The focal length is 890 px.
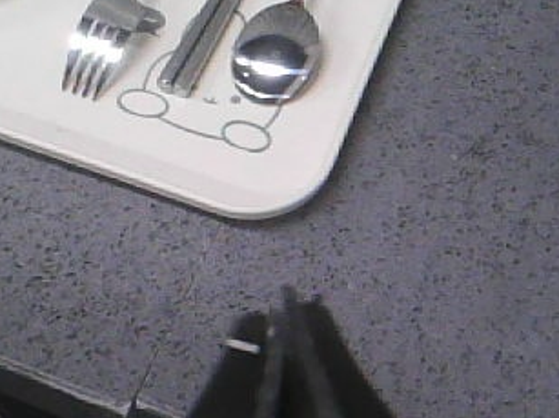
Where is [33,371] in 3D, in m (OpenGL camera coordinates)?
(-0.085, -0.056, -0.315)

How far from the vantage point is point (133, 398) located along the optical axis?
311 mm

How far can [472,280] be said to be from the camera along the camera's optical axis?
33.7 cm

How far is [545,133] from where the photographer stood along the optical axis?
0.372 meters

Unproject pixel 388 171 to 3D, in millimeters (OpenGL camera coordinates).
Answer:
(44, 15, -361)

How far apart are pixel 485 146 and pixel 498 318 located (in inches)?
3.00

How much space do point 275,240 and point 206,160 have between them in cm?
4.5

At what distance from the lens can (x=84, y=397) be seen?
0.311m

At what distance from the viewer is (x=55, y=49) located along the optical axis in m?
0.389

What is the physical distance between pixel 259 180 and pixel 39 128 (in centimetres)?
9.4

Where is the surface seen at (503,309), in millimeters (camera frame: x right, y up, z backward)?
(81, -36, -332)

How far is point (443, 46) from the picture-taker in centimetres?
39.6

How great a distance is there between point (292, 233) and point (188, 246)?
4.0cm

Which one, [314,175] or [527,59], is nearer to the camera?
[314,175]

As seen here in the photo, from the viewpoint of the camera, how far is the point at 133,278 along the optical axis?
1.095 ft

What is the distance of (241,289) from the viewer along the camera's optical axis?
333 mm

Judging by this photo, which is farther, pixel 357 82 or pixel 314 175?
pixel 357 82

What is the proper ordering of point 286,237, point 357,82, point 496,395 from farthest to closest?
point 357,82 → point 286,237 → point 496,395

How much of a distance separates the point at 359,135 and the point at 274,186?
0.045m

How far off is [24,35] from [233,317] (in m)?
0.165

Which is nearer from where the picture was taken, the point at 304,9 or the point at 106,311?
the point at 106,311

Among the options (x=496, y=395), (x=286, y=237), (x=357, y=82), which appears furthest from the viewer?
(x=357, y=82)

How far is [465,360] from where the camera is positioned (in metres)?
0.321
